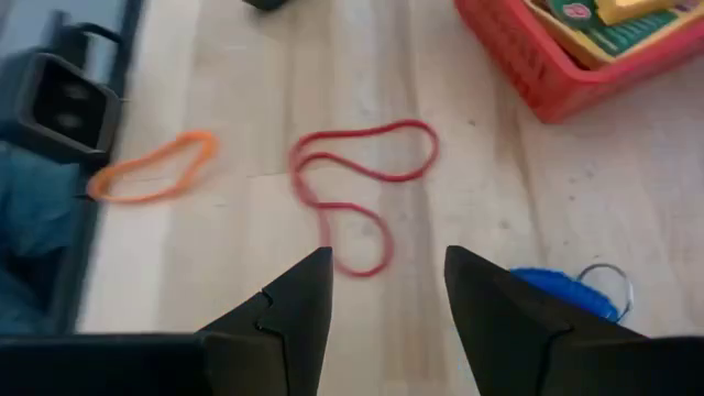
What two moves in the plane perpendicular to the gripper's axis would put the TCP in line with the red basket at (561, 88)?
6.2 cm to the right and 4.8 cm up
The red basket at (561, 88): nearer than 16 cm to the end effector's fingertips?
yes
